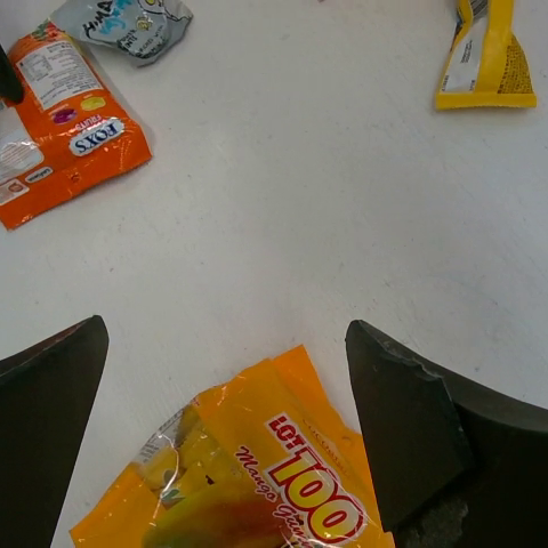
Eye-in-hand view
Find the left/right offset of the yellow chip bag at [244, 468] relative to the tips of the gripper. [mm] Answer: 6mm right
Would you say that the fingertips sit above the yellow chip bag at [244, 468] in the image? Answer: yes
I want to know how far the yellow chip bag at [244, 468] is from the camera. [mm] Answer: 241mm
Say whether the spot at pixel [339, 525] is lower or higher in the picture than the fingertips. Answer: lower
